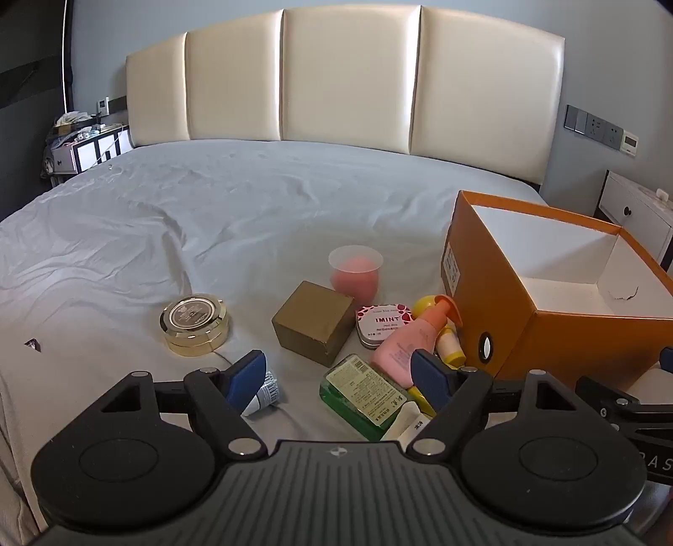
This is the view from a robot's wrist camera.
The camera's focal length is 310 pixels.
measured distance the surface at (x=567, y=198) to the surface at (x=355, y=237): 94.9 cm
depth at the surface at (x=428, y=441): 6.1 cm
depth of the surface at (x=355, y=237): 49.2 cm
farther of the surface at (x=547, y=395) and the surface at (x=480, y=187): the surface at (x=480, y=187)
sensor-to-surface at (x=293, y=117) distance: 100.5 cm
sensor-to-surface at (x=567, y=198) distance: 90.1 cm
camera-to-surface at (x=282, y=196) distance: 62.6 cm
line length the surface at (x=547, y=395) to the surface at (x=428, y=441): 4.7 cm
